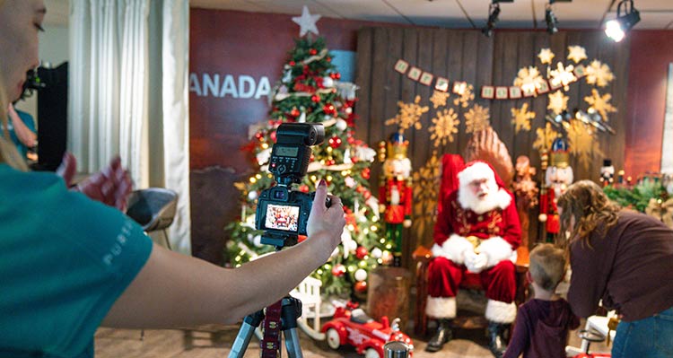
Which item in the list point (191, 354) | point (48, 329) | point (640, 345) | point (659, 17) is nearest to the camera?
point (48, 329)

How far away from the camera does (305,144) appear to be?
1791 millimetres

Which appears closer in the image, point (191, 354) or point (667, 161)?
point (191, 354)

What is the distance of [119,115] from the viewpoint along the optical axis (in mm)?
4809

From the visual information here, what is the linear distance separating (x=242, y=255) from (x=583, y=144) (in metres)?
2.98

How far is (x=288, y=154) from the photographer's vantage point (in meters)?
1.78

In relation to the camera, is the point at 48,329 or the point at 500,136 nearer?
the point at 48,329

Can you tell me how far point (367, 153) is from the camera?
473 centimetres

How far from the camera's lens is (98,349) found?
12.4ft

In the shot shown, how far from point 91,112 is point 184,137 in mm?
728

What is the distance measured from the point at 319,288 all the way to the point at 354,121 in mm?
1686

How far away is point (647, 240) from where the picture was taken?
7.61 feet

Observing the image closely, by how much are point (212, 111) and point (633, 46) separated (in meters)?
3.72

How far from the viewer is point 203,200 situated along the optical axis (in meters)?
5.30

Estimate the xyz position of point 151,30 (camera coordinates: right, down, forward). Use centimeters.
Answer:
(-149, -120, 495)

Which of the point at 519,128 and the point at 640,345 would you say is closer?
the point at 640,345

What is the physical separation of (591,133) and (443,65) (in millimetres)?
1364

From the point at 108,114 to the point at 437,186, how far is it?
9.04 feet

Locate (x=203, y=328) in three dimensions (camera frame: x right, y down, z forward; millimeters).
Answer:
(-933, 1049, 4293)

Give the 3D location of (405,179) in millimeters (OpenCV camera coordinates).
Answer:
(562, 7, 5020)

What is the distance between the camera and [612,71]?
16.8ft

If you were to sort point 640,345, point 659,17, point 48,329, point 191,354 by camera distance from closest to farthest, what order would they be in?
point 48,329, point 640,345, point 191,354, point 659,17

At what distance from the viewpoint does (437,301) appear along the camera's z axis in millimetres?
4102
